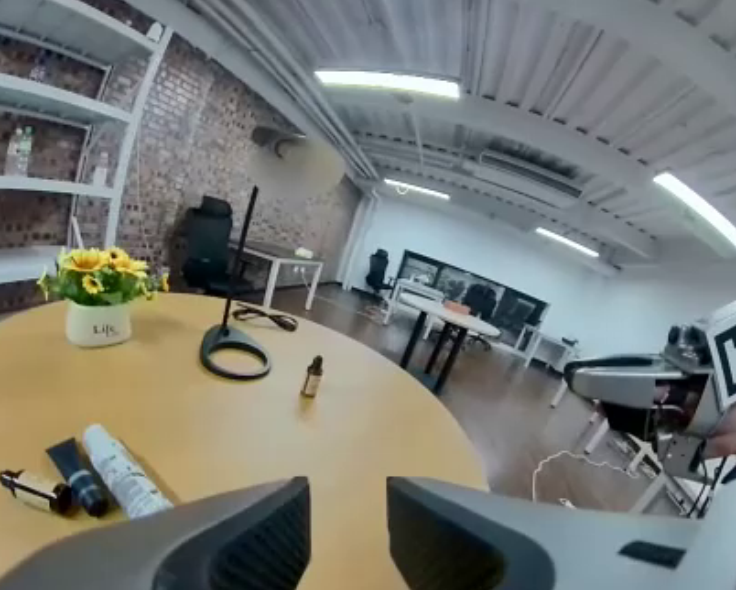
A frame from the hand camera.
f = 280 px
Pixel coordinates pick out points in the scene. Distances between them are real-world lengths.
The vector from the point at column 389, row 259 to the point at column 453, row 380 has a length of 3.4 meters.
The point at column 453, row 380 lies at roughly 3.1 meters from the camera.
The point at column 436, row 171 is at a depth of 4.6 meters.
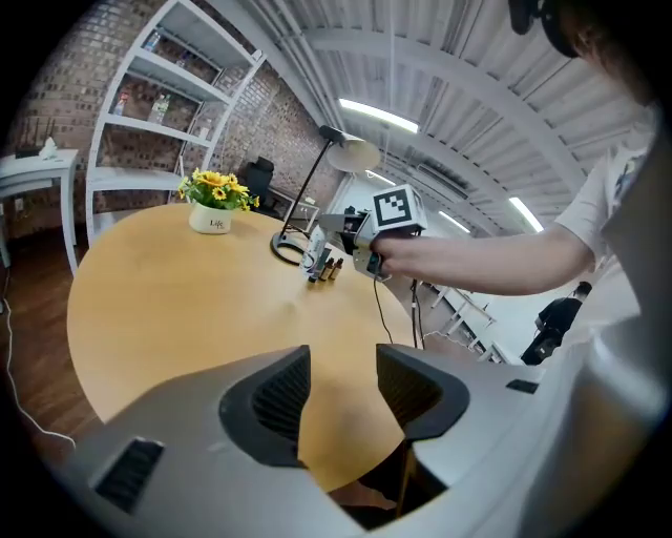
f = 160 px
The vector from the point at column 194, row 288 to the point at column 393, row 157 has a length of 4.8 meters.
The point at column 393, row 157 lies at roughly 3.7 meters from the camera.
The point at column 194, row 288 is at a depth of 0.2 meters.
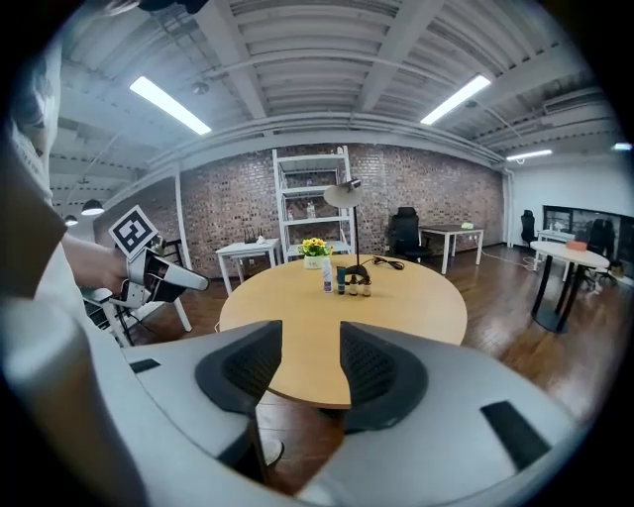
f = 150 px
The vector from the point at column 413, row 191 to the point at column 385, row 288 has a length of 2.9 meters.
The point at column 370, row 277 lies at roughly 0.7 meters from the camera.
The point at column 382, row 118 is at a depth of 1.8 meters.
